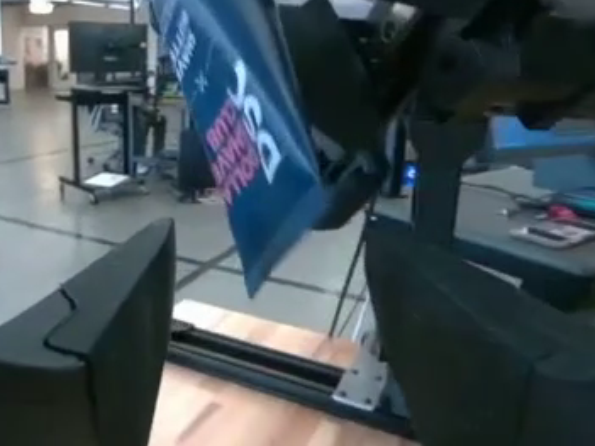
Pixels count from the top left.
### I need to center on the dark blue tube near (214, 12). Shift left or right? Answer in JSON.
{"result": "left"}

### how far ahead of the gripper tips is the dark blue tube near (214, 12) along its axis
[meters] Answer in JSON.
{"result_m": 0.032}

